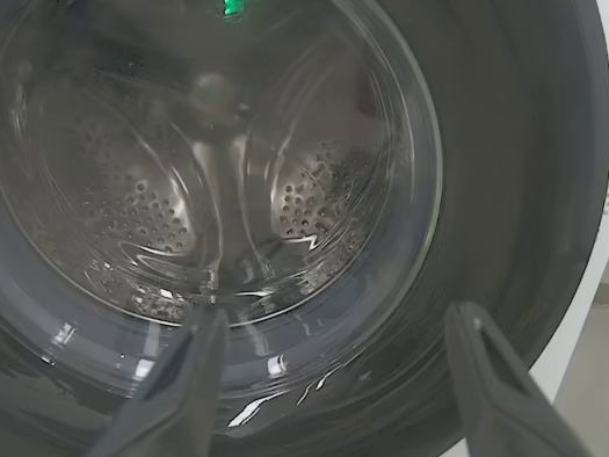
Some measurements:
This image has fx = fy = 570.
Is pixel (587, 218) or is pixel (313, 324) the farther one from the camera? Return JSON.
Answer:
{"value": "pixel (313, 324)"}
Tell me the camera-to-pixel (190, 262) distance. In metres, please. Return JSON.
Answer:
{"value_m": 0.409}
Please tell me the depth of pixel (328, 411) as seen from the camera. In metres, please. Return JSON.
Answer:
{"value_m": 0.385}
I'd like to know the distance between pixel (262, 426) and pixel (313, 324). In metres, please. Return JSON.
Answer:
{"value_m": 0.078}
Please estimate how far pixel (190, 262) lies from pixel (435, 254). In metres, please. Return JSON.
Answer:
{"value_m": 0.172}
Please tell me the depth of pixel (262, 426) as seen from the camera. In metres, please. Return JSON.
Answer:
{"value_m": 0.386}
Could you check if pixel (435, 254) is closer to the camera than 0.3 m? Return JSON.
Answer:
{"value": false}
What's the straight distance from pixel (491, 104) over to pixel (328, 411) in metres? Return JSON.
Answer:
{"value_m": 0.225}
